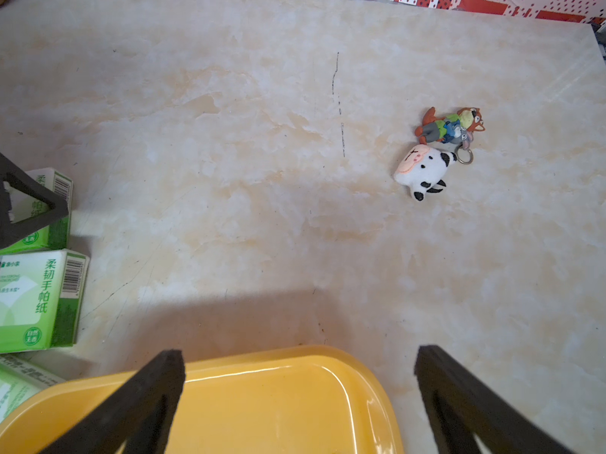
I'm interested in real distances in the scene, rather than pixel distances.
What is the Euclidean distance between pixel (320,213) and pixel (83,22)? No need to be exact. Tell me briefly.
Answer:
The straight-line distance between pixel (320,213) and pixel (83,22) is 417 millimeters.
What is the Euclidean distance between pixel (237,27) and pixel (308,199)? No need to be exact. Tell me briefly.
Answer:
The straight-line distance between pixel (237,27) and pixel (308,199) is 268 millimeters.
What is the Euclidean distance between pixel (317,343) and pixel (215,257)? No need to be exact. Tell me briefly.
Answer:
The straight-line distance between pixel (317,343) and pixel (215,257) is 123 millimeters.
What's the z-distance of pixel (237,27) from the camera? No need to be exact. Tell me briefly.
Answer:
The camera sees pixel (237,27) at a depth of 356 millimeters.
